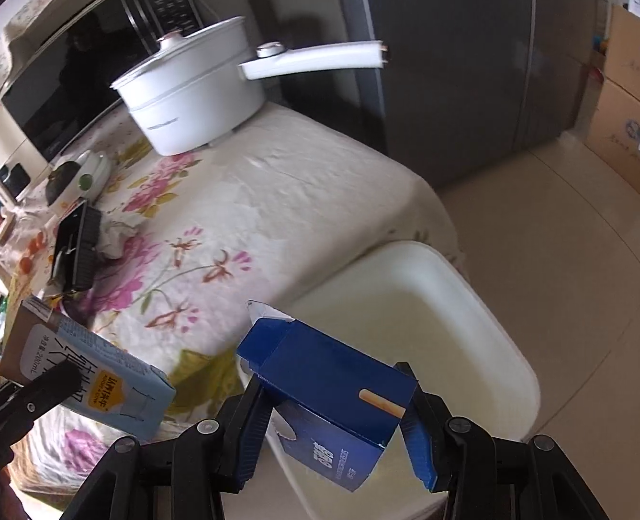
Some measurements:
Checking the white bin at pixel (460,322) against the torn dark blue box at pixel (332,399), the one with less depth is the torn dark blue box.
Of the point at (526,432) and the dark fridge at pixel (452,64), the one nearer the lens is the point at (526,432).
The point at (216,431) lies at roughly 7 cm from the camera.
Along the camera's viewing axis, the point at (524,248) is 52 cm out.
